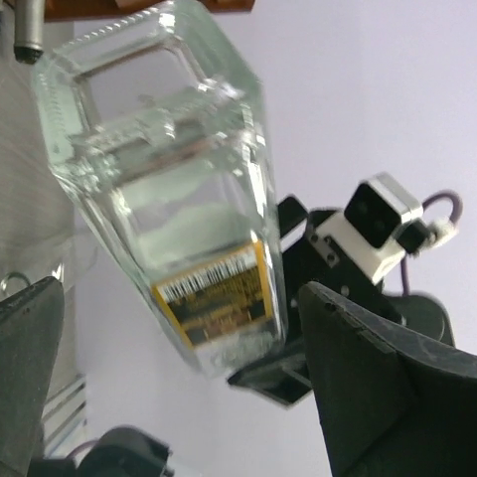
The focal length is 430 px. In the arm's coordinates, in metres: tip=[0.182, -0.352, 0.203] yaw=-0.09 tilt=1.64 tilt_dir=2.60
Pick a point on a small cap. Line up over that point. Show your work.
Small cap: pixel (22, 52)
Where the gripper would land: left of the picture
Error right in the picture ≈ -0.277 m, ignoring height (the point only appears right of the landing spot because of the viewpoint)
Error up in the picture ≈ 0.217 m
Picture right, in the arm's axes = (cos(yaw), sin(yaw)) = (cos(-0.09), sin(-0.09)) = (0.996, -0.090)
Picture up, in the arm's axes = (-sin(yaw), cos(yaw)) = (0.090, 0.996)
Move = error right × picture right + error up × picture up = -0.277 × (0.996, -0.090) + 0.217 × (0.090, 0.996) = (-0.256, 0.241) m
Target = tip + move = (0.182, -0.352) + (-0.256, 0.241) = (-0.074, -0.111) m
Length of the move = √((-0.256)² + 0.241²) = 0.352 m
Already lined up (within 0.02 m)? 0.352 ≥ 0.02, so no
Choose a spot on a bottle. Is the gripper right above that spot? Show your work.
Bottle: pixel (160, 121)
Where the gripper would land: left of the picture
Error right in the picture ≈ -0.051 m, ignoring height (the point only appears right of the landing spot because of the viewpoint)
Error up in the picture ≈ -0.027 m
Picture right, in the arm's axes = (cos(yaw), sin(yaw)) = (cos(-0.09), sin(-0.09)) = (0.996, -0.090)
Picture up, in the arm's axes = (-sin(yaw), cos(yaw)) = (0.090, 0.996)
Move = error right × picture right + error up × picture up = -0.051 × (0.996, -0.090) + (-0.027) × (0.090, 0.996) = (-0.053, -0.022) m
Target = tip + move = (0.182, -0.352) + (-0.053, -0.022) = (0.129, -0.374) m
Length of the move = √((-0.053)² + (-0.022)²) = 0.057 m
Lined up (within 0.02 m)? 0.057 ≥ 0.02, so no
